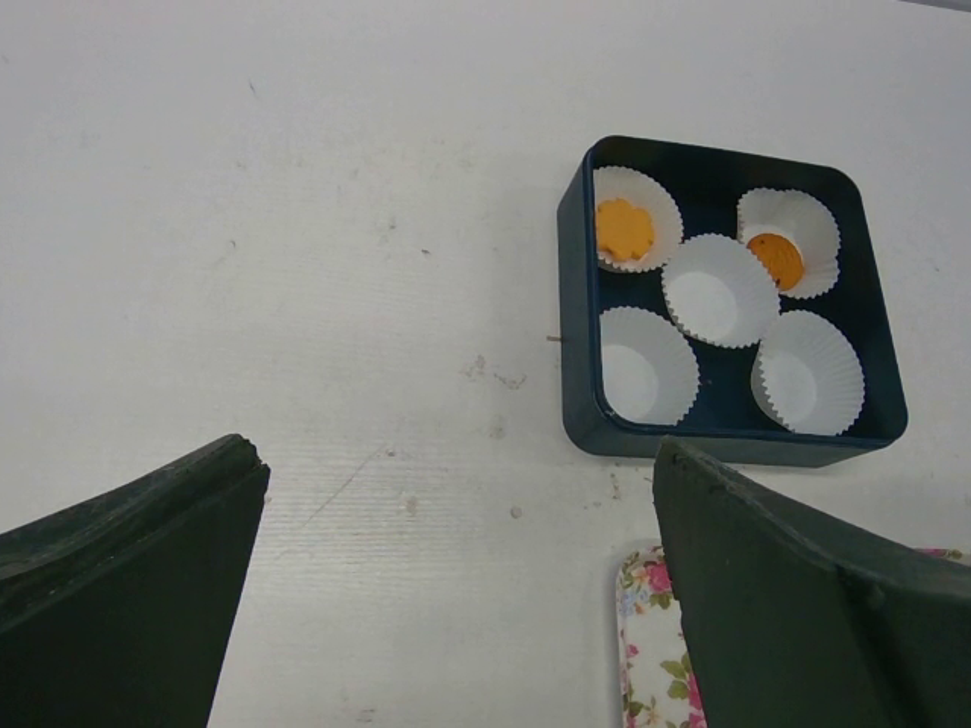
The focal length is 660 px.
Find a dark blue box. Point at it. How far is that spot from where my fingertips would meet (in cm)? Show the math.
Where the fingertips would meet: at (451, 447), depth ~ 14.9 cm
Dark blue box: at (707, 175), depth ~ 42.9 cm
Ahead = object depth - fingertip depth = 42.9 - 14.9 = 28.0 cm
Right of the fingertips ~ 15.8 cm
Down from the fingertips ~ -14.6 cm
Total distance = sqrt(ahead**2 + right**2 + down**2) = sqrt(28.0**2 + 15.8**2 + (-14.6)**2) = 35.3 cm
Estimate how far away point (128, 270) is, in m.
0.373
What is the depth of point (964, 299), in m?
0.476
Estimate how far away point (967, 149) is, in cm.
52.9
